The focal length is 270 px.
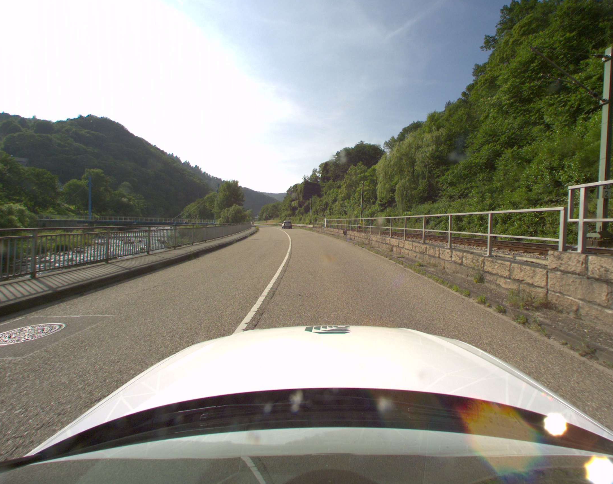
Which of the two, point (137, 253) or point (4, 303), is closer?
point (4, 303)

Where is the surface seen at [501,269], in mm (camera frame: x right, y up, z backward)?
(4016, -557, -5432)

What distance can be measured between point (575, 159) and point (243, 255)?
19000mm

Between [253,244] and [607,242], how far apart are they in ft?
58.6

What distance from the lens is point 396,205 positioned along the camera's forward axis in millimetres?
39159

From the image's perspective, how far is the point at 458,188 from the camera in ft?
79.1

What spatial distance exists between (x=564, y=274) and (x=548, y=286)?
0.38 m

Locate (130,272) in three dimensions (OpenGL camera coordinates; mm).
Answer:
(-5102, -865, -8481)

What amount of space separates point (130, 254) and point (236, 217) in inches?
2424

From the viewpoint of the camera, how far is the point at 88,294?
6.54m

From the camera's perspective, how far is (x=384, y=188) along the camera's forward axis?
3699cm

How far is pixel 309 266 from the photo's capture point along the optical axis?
9.77 meters

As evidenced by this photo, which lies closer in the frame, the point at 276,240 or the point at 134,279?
the point at 134,279

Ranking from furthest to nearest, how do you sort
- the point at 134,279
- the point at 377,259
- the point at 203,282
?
1. the point at 377,259
2. the point at 134,279
3. the point at 203,282

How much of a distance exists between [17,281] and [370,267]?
9053mm

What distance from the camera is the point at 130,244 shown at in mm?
10895

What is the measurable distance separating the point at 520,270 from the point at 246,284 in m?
5.93

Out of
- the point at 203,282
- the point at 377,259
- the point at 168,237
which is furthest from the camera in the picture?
the point at 168,237

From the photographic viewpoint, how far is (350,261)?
10.7 meters

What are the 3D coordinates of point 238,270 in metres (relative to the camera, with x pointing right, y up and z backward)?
(-2.21, -0.90, -9.38)

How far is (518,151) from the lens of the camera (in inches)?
798

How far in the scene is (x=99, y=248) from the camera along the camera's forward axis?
9333mm

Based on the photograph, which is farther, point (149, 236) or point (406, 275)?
point (149, 236)
